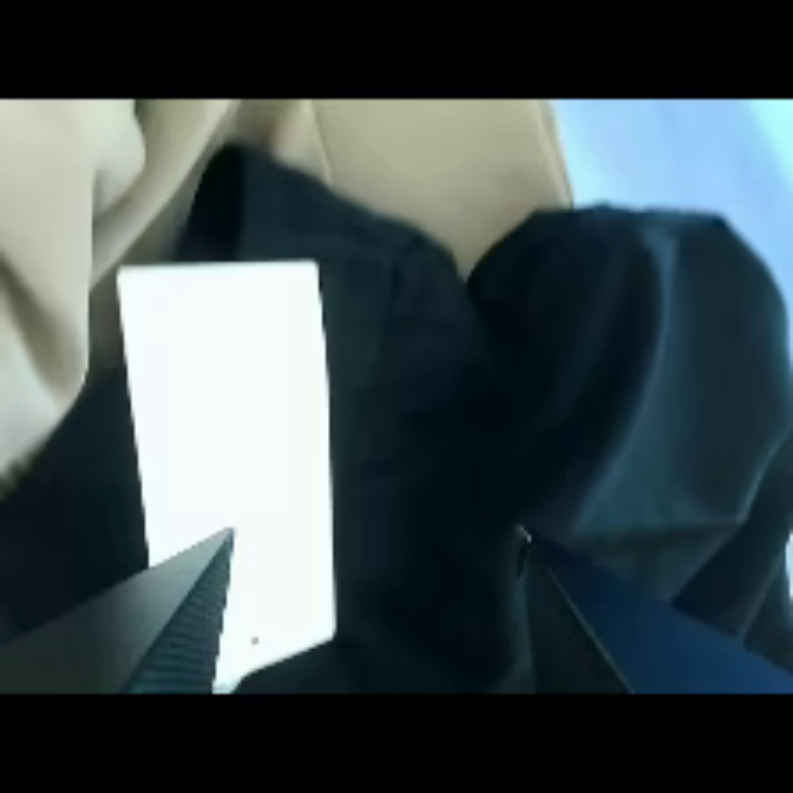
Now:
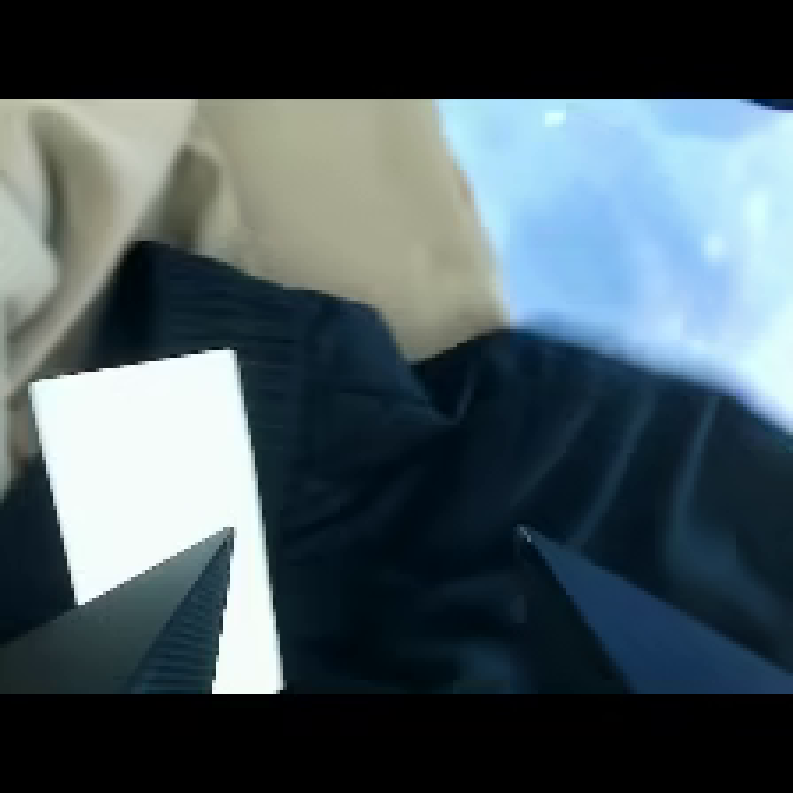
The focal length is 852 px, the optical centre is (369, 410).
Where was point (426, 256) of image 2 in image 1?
[505, 192]
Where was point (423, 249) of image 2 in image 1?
[502, 184]
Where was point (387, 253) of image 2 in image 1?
[466, 185]
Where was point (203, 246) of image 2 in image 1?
[281, 162]
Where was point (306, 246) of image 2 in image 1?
[383, 172]
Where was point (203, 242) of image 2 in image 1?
[281, 159]
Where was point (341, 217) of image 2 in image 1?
[421, 144]
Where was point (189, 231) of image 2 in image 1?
[267, 146]
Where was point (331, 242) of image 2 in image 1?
[409, 170]
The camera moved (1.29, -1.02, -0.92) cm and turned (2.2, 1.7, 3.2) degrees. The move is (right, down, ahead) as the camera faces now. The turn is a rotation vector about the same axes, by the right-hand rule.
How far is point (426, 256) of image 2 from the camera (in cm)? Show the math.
Match in image 1: (505, 192)
Lens distortion: small
Without the rotation = (505, 192) rotated by (-2.2, -1.7, -3.2) degrees = (467, 221)
Shift in x = 467 - 426 = 41 px
Pixels from centre = 467 - 369 = 98 px
Depth = (focal length × move right - pixels from centre × move ahead) / shift = (852 × 1.29 - 98 × (-0.92)) / 41 = (1099.08 - (-90.16)) / 41 = 1189.24 / 41 = 29.0 cm
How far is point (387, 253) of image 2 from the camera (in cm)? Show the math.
Match in image 1: (466, 185)
Lens distortion: small
Without the rotation = (466, 185) rotated by (-2.2, -1.7, -3.2) degrees = (428, 216)
Shift in x = 428 - 387 = 41 px
Pixels from centre = 428 - 369 = 59 px
Depth = (focal length × move right - pixels from centre × move ahead) / shift = (852 × 1.29 - 59 × (-0.92)) / 41 = (1099.08 - (-54.28)) / 41 = 1153.36 / 41 = 28.1 cm
